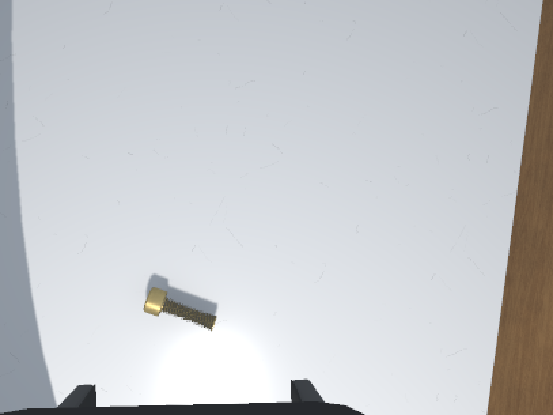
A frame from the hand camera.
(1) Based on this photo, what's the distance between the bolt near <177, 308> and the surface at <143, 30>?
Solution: 33.7 centimetres
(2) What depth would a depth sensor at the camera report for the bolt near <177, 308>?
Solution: 42.4 centimetres
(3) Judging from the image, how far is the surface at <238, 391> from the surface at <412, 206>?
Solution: 31.1 centimetres
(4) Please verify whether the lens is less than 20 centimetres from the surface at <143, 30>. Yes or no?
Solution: no
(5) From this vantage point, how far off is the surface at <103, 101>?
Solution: 43.0 centimetres
